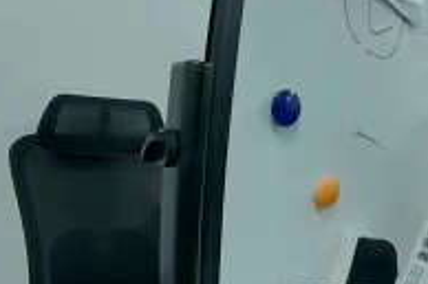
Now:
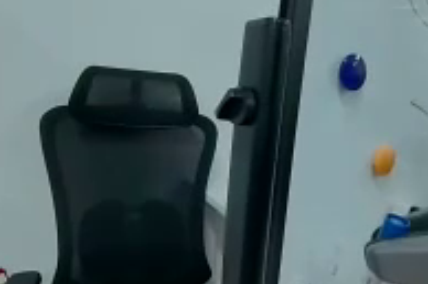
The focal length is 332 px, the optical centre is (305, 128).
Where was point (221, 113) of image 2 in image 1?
[146, 156]
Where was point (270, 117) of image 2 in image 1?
[194, 159]
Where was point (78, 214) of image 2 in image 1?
[48, 243]
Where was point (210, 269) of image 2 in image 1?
out of view
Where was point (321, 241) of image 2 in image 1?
[261, 275]
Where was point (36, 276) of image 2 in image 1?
out of view
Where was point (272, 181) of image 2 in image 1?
[200, 221]
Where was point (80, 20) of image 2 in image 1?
[49, 48]
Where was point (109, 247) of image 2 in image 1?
[80, 277]
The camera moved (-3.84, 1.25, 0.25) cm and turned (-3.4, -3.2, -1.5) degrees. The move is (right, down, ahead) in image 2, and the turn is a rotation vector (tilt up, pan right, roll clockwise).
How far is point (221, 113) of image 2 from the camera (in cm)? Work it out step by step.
Same point in image 1: (146, 156)
Lens distortion: too large to triangulate
Estimated depth ≈ 20.4 cm
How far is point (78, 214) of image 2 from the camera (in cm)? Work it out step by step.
Same point in image 1: (48, 243)
Lens distortion: too large to triangulate
Estimated depth ≈ 82.6 cm
